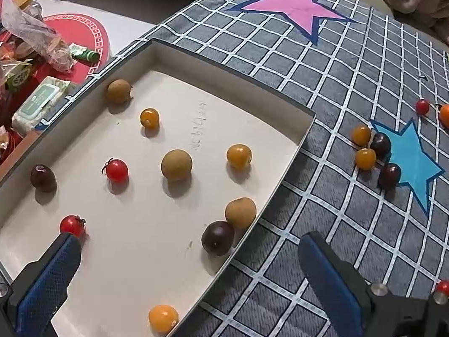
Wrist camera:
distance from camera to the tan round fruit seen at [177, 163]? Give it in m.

Around 0.215m.

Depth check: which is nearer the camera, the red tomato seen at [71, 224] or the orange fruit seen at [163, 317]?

The orange fruit.

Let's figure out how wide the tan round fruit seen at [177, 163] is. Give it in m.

Around 0.026m.

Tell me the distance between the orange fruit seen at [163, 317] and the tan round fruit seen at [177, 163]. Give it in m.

Around 0.123m.

